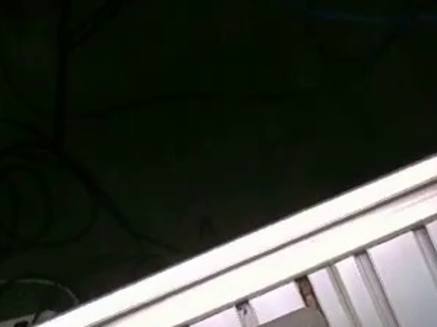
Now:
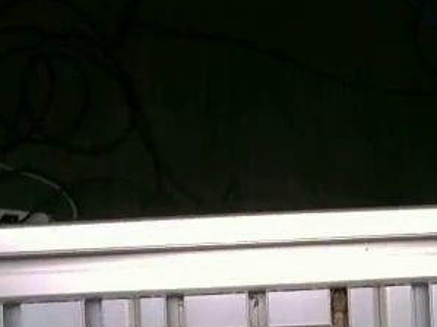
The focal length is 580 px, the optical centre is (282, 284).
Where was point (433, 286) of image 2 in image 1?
[370, 250]
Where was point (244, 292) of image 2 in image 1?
[233, 306]
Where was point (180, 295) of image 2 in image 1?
[186, 326]
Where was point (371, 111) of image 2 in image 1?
[301, 114]
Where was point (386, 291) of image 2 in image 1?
[336, 266]
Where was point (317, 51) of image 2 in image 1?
[234, 80]
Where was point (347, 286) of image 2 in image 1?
[306, 274]
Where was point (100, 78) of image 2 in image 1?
[54, 174]
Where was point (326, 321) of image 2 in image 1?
[301, 305]
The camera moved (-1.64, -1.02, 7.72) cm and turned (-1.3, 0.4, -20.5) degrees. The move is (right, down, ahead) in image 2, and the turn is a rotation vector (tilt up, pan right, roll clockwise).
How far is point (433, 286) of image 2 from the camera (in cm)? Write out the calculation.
In image 1: (370, 250)
Lens distortion: small
With the camera's turn undone = (370, 250) rotated by (1.3, -0.4, 20.5) degrees = (375, 269)
Shift in x = 375 - 433 = -58 px
Pixels from centre = 375 - 282 = 93 px
Depth = (focal length · move right - pixels from centre · move ahead) / shift = (580 · (-1.64) - 93 · 7.72) / (-58) = (-951.2 - 717.96) / (-58) = -1669.16 / (-58) = 28.8 cm
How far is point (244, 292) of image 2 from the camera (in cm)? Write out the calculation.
In image 1: (233, 306)
Lens distortion: small
With the camera's turn undone = (233, 306) rotated by (1.3, -0.4, 20.5) degrees = (227, 274)
Shift in y = 274 - 292 = -18 px
Pixels from centre = 274 - 284 = -10 px
Depth = (focal length · move down - pixels from centre · move ahead) / shift = (580 · (-1.02) - (-10) · 7.72) / (-18) = (-591.6 - (-77.2)) / (-18) = -514.4 / (-18) = 28.6 cm
